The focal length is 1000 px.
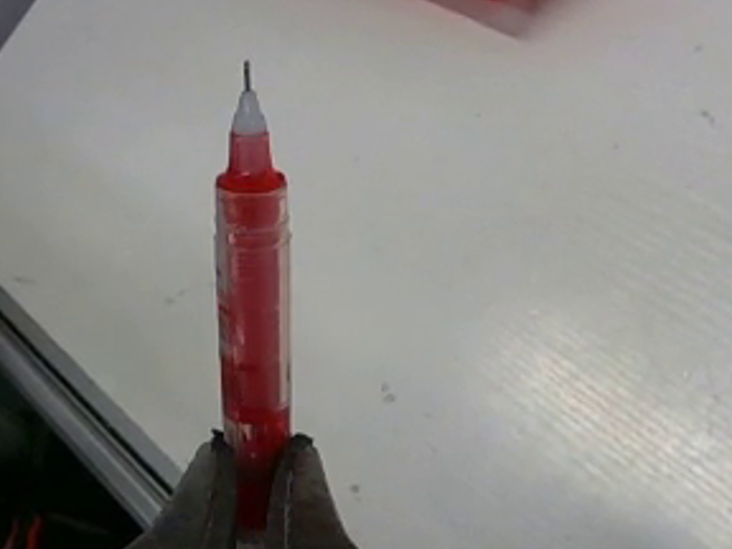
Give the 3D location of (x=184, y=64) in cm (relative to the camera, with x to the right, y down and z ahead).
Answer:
(-9.9, -11.3, 54.2)

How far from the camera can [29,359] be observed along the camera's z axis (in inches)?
19.97

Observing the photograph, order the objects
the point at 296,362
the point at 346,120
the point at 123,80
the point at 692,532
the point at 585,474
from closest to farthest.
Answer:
the point at 692,532, the point at 585,474, the point at 296,362, the point at 346,120, the point at 123,80

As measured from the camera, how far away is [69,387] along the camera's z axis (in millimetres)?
487

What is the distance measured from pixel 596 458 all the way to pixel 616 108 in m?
0.141

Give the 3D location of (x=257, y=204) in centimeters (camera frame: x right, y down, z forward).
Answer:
(-1.4, -0.9, 12.5)

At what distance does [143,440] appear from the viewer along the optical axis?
0.450m

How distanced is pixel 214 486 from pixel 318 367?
302 mm

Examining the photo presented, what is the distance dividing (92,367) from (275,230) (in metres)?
0.382

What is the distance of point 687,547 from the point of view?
32.5cm

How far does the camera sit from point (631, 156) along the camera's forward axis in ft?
1.289

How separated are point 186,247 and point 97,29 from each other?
18.3cm

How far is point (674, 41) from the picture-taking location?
40.4cm

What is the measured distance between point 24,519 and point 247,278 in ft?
1.225

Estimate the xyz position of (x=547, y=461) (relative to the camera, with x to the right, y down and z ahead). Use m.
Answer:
(0.064, 0.067, 0.358)

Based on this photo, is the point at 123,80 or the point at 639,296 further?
the point at 123,80

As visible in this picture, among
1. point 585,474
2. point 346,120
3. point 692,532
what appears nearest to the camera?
point 692,532

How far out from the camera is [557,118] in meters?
0.416

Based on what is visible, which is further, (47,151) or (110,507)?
(47,151)

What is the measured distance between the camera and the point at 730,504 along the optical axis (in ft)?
1.065

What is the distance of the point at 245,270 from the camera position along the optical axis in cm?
12.8

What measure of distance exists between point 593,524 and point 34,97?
0.422 meters
